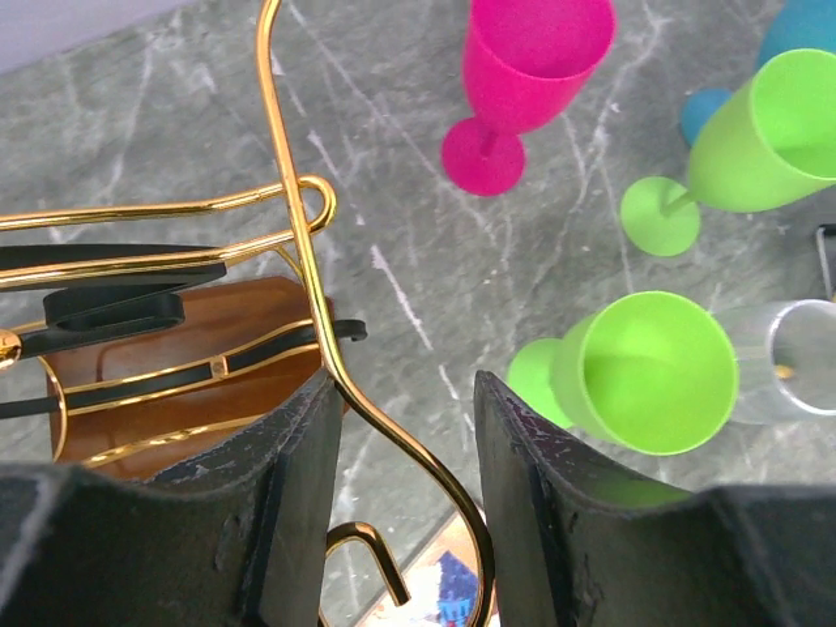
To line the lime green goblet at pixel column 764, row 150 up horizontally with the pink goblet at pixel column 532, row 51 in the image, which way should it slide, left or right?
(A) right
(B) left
(B) left
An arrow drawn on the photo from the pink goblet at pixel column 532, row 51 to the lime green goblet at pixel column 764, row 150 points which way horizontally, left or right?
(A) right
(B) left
(A) right
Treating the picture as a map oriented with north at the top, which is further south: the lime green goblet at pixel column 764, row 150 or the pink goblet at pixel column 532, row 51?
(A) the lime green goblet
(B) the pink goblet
(A) the lime green goblet
